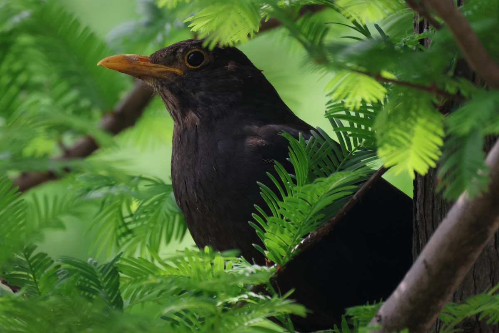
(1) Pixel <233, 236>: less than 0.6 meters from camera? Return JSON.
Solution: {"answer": true}
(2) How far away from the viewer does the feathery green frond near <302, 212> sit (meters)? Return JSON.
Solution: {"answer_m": 0.319}
